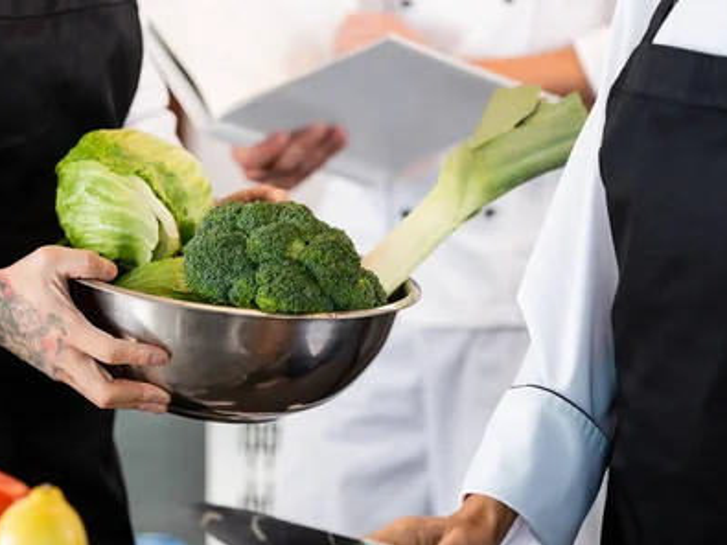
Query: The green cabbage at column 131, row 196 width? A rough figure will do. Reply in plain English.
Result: It's about 13 cm across.
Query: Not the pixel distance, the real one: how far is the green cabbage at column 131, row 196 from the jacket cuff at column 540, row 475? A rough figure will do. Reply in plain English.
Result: Around 41 cm, point to point.
